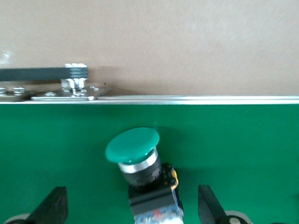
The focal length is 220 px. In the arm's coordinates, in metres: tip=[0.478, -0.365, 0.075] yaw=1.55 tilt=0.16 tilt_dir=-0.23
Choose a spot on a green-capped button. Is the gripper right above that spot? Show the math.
Green-capped button: pixel (143, 178)
Spot straight below the gripper: (133, 190)
Error right in the image ≈ 0.008 m
Error up in the image ≈ 0.015 m
Image right, in the arm's axes = (cos(yaw), sin(yaw)) = (cos(1.55), sin(1.55)) = (0.021, 1.000)
Image up, in the arm's axes = (-sin(yaw), cos(yaw)) = (-1.000, 0.021)
Move = error right × image right + error up × image up = 0.008 × (0.021, 1.000) + 0.015 × (-1.000, 0.021) = (-0.015, 0.008) m
New position = tip + move = (0.478, -0.365) + (-0.015, 0.008) = (0.463, -0.357) m
Length of the move = √((-0.015)² + 0.008²) = 0.017 m
Lined up (within 0.02 m)? 0.017 < 0.02, so yes
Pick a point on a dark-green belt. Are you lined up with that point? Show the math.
Dark-green belt: pixel (31, 150)
Spot straight below the gripper: (133, 190)
Error right in the image ≈ -0.083 m
Error up in the image ≈ 0.025 m
Image right, in the arm's axes = (cos(yaw), sin(yaw)) = (cos(1.55), sin(1.55)) = (0.021, 1.000)
Image up, in the arm's axes = (-sin(yaw), cos(yaw)) = (-1.000, 0.021)
Move = error right × image right + error up × image up = -0.083 × (0.021, 1.000) + 0.025 × (-1.000, 0.021) = (-0.027, -0.082) m
New position = tip + move = (0.478, -0.365) + (-0.027, -0.082) = (0.451, -0.447) m
Length of the move = √((-0.027)² + (-0.082)²) = 0.086 m
Lined up (within 0.02 m)? 0.086 ≥ 0.02, so no
